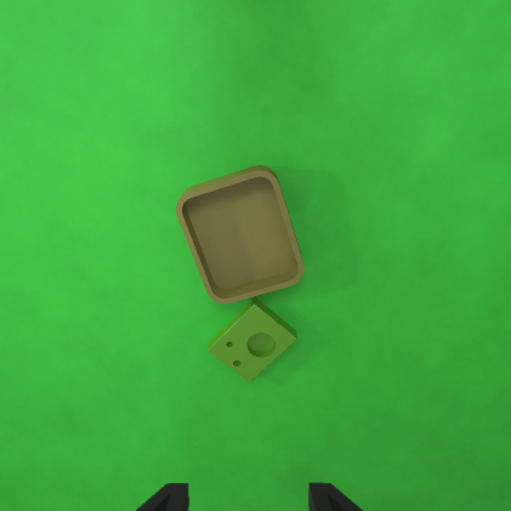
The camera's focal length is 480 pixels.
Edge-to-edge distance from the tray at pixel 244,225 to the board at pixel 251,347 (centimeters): 1.2 centimetres
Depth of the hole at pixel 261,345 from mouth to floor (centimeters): 1.0 centimetres
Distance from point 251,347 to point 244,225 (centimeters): 13.2 centimetres
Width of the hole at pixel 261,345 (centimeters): 2.9 centimetres
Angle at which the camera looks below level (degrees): 69 degrees
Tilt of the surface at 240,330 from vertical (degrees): 89 degrees
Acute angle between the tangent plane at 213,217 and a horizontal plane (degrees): 0 degrees
